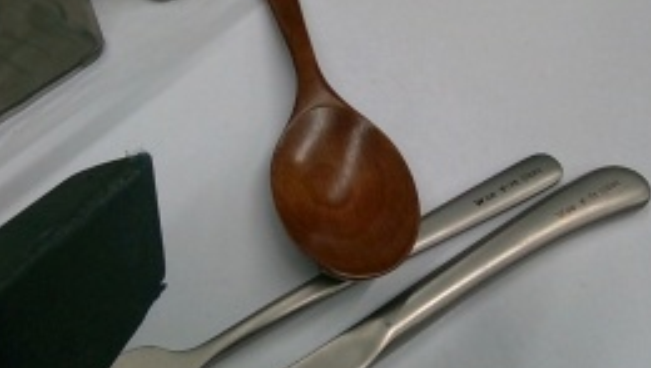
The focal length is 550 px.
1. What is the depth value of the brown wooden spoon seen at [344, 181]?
6 in
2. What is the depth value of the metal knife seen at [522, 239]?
6 in
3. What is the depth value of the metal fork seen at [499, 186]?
7 in
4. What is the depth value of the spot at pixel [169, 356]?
6 in
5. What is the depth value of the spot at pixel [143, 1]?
9 in
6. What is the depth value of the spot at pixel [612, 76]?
8 in
